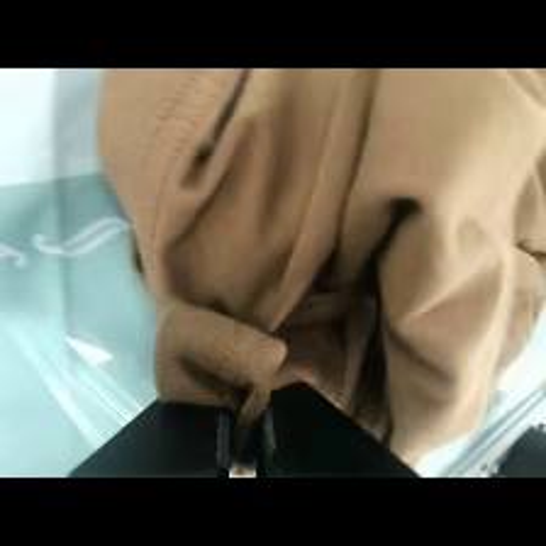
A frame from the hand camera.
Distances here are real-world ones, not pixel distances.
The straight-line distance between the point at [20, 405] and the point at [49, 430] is 1.6 centimeters.
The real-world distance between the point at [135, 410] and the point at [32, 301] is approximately 6.4 centimeters.
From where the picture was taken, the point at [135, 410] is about 21.3 centimeters away.
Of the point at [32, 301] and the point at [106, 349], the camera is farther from the point at [106, 349].
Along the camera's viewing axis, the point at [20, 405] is 17.9 centimeters out.
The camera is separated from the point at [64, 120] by 15.4 centimeters.
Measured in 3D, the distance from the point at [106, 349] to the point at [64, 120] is 7.6 centimeters.
